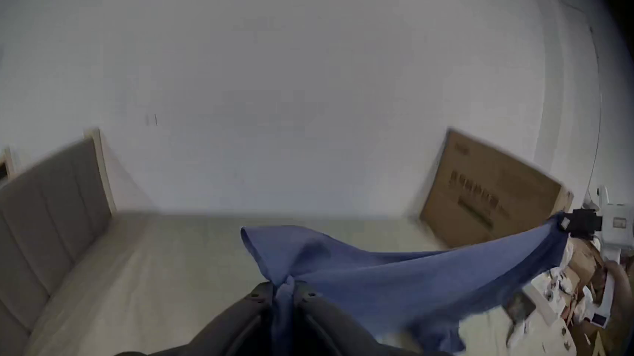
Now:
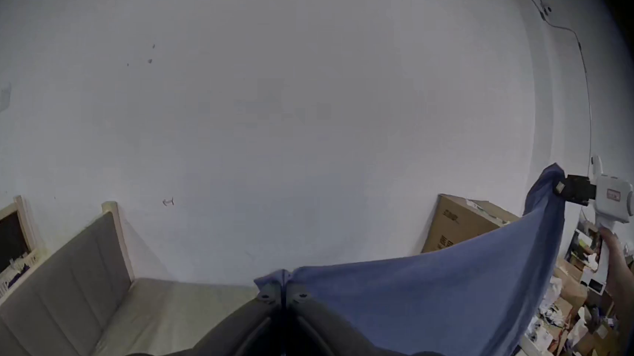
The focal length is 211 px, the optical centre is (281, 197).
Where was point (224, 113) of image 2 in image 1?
[214, 20]
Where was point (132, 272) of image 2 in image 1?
[112, 203]
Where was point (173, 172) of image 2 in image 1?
[157, 84]
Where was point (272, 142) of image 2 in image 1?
[265, 47]
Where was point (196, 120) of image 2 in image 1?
[184, 29]
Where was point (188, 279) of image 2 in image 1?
[172, 210]
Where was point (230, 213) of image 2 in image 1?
[217, 125]
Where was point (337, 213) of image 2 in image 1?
[339, 130]
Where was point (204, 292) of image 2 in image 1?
[188, 222]
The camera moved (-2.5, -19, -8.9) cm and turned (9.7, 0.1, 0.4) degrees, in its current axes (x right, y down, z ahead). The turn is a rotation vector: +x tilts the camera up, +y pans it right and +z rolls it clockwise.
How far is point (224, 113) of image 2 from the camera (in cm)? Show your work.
In image 1: (214, 20)
Lens distortion: too large to triangulate
Depth by eye: about 69.0 cm
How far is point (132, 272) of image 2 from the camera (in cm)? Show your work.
In image 1: (112, 203)
Lens distortion: too large to triangulate
Depth by eye: about 82.3 cm
